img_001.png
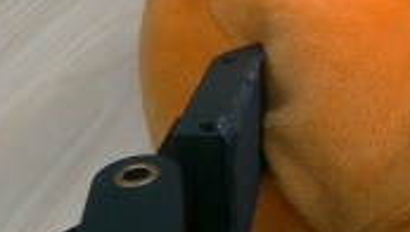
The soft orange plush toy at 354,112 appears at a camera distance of 8 cm.
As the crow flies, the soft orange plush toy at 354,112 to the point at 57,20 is 19 cm.
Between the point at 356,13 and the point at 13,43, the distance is 18 cm.
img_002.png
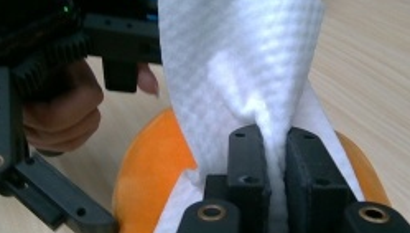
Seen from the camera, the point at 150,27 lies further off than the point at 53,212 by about 6 cm.
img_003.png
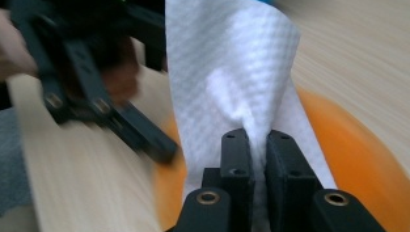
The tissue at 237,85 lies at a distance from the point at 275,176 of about 5 cm.
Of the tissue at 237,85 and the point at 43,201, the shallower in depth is the tissue at 237,85.
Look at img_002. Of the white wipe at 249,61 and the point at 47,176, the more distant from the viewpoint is the point at 47,176.
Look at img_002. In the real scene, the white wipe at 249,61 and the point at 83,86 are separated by 13 cm, point to point.
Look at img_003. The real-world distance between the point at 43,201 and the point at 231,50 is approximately 22 cm.
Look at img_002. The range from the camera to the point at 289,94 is 10 cm.
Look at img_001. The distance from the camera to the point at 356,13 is 8 cm.
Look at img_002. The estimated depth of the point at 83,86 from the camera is 21 cm.
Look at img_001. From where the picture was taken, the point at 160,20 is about 11 cm away.
